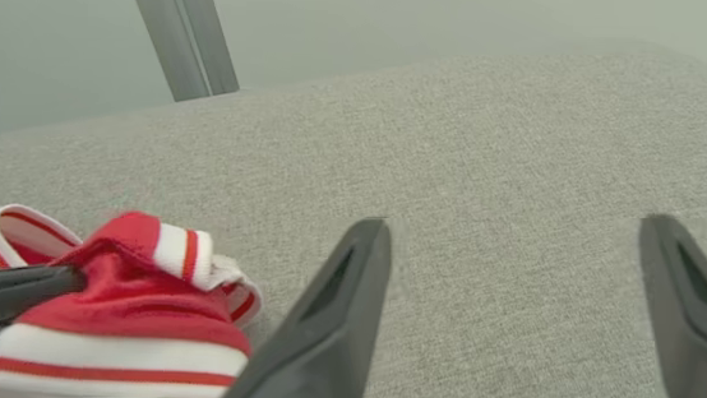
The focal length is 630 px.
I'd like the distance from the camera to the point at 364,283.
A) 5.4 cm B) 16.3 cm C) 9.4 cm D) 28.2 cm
C)

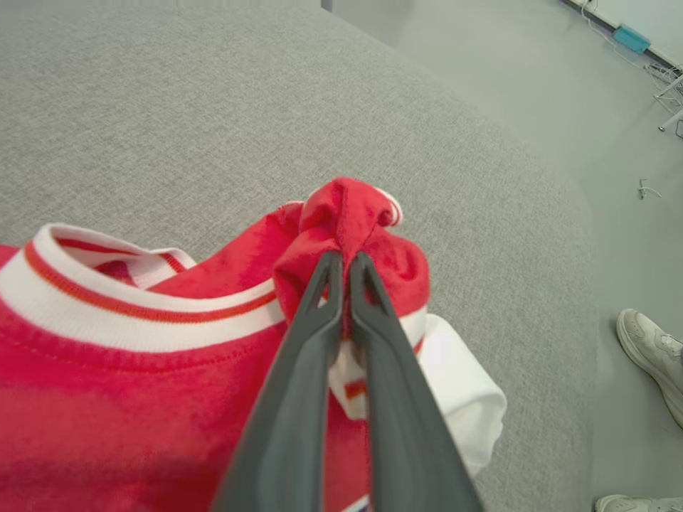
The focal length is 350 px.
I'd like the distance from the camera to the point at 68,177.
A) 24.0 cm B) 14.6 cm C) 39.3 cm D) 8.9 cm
B)

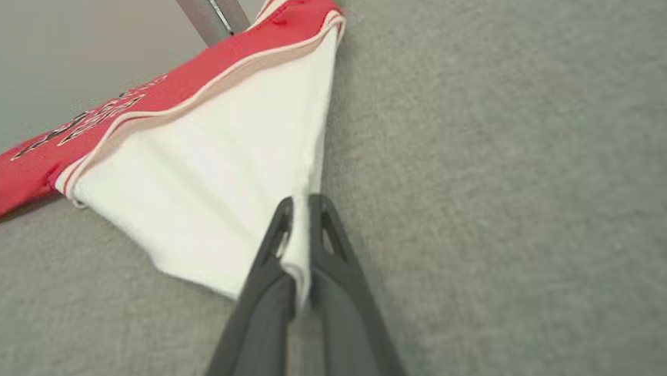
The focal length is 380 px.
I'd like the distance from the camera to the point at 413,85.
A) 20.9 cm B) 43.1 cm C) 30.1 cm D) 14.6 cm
D)

